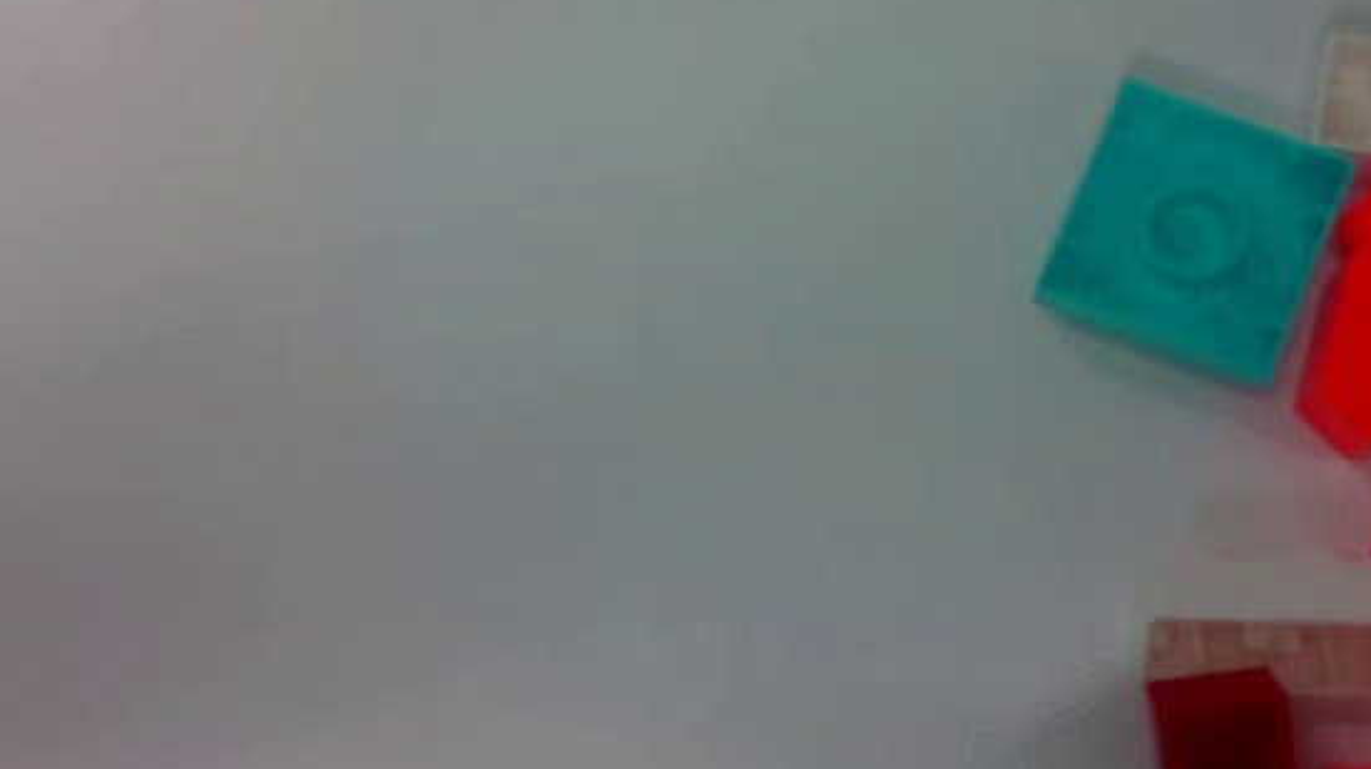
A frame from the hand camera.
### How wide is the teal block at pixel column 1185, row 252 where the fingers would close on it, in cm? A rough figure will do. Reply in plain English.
The real-world width of the teal block at pixel column 1185, row 252 is close to 3 cm.

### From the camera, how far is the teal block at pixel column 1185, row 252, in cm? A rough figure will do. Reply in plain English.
The range from the camera to the teal block at pixel column 1185, row 252 is 20 cm.

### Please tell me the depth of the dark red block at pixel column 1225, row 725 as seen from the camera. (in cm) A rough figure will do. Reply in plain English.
From the lens, the dark red block at pixel column 1225, row 725 is about 18 cm away.

